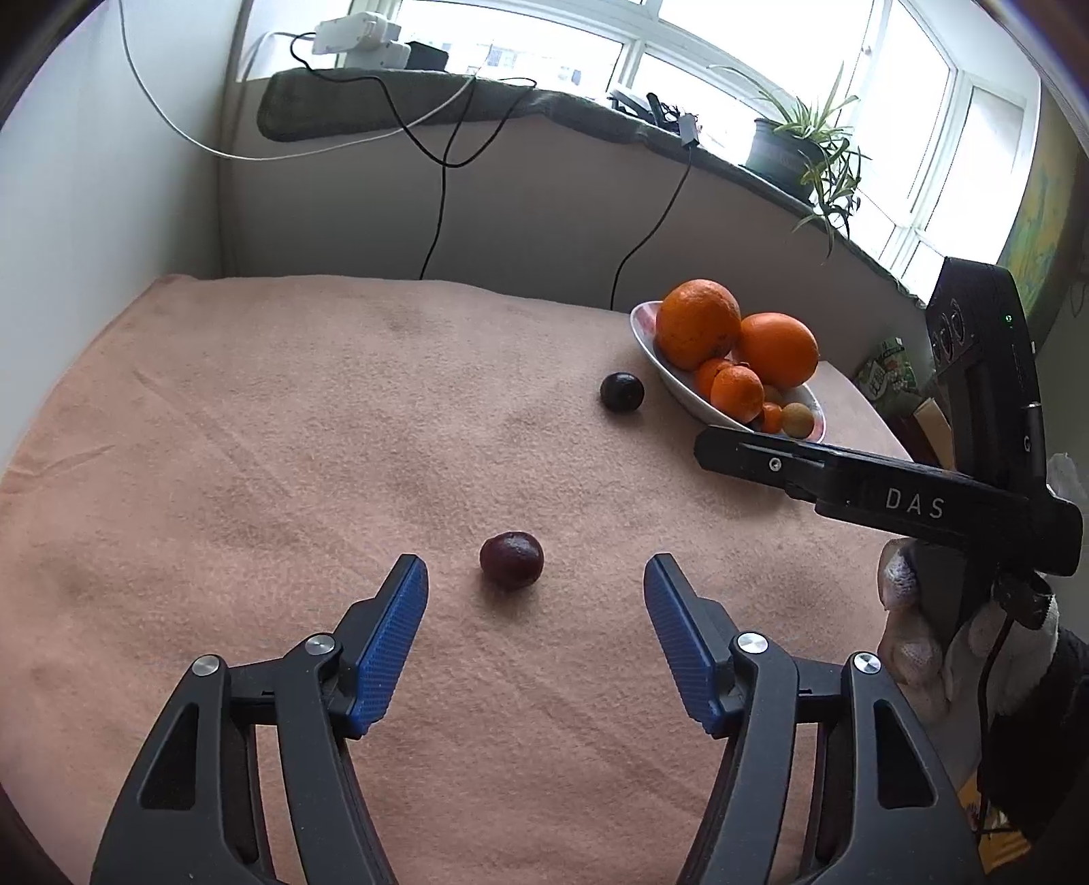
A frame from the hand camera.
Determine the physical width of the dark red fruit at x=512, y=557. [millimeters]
24 mm
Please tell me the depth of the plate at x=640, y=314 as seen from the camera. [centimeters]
31.2 cm
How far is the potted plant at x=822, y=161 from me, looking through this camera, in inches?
14.7 in
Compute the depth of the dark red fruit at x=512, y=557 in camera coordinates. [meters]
0.150 m
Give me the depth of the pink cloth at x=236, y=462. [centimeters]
16.0 cm
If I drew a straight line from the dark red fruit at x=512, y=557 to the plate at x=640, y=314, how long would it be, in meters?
0.237 m
